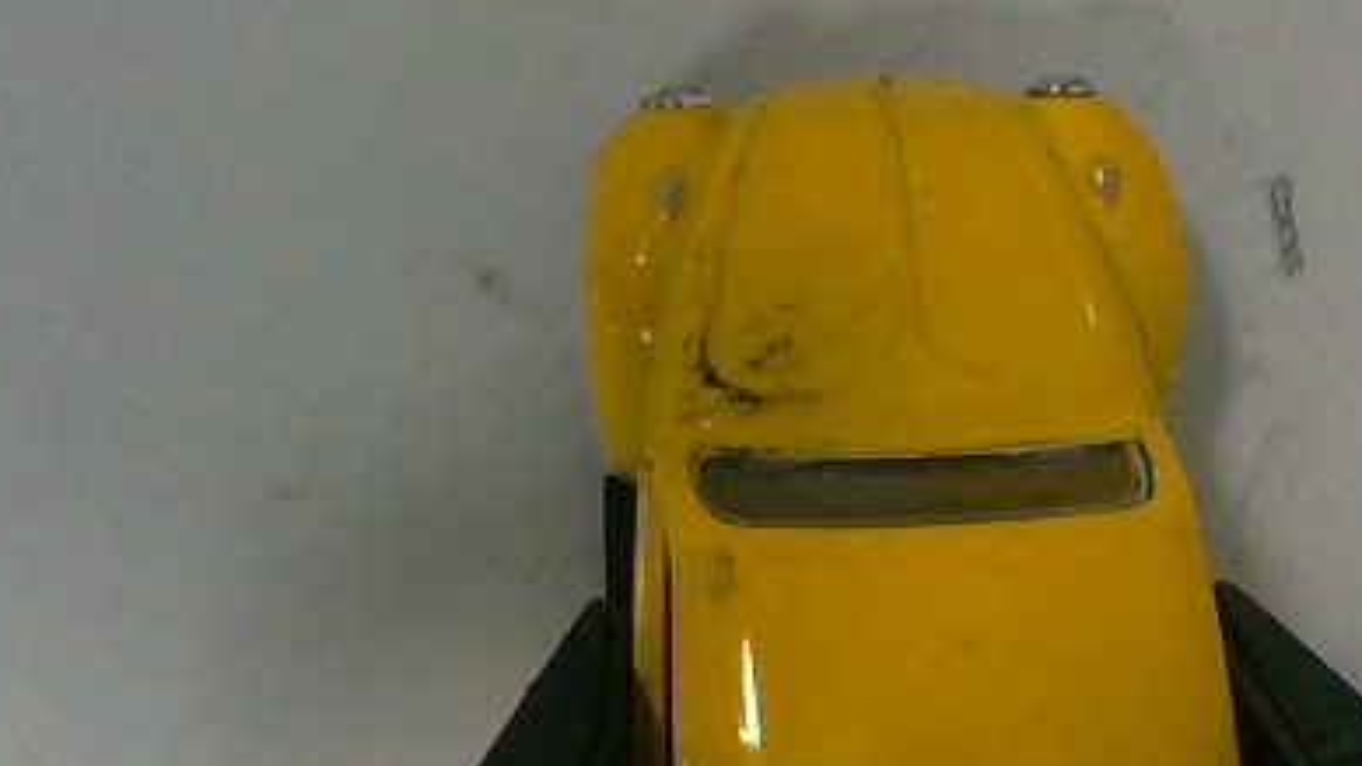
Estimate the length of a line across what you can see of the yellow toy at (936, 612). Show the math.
Physical size ≈ 3.5 cm
Edge pixels: (634, 619), (1212, 606)
Size in pixels = √((1212 - 634)² + (619 - 606)²) = 578 px
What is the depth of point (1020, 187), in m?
0.10
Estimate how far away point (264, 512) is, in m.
0.12
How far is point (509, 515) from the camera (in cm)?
11.7
